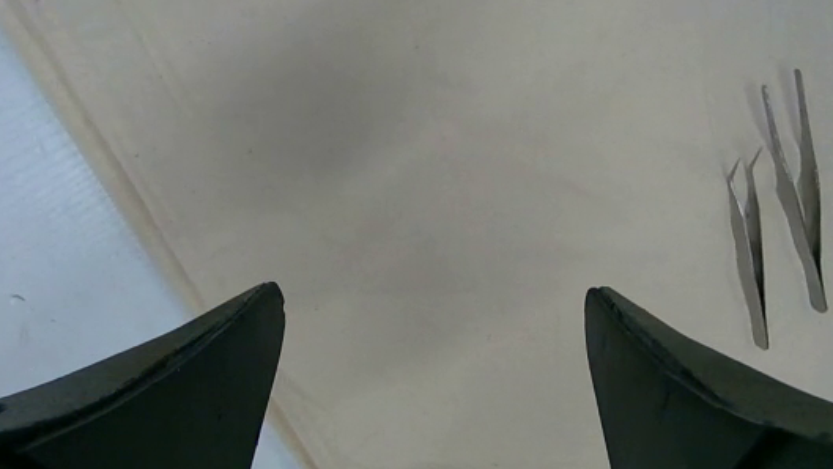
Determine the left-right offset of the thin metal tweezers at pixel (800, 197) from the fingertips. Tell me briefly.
From here, 18.7 cm right.
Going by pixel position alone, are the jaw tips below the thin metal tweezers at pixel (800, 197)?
Yes.
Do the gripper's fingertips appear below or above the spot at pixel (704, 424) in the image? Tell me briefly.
The gripper's fingertips appear above the spot at pixel (704, 424) in the image.
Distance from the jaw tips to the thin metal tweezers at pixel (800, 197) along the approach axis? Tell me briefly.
Close to 14.2 cm.
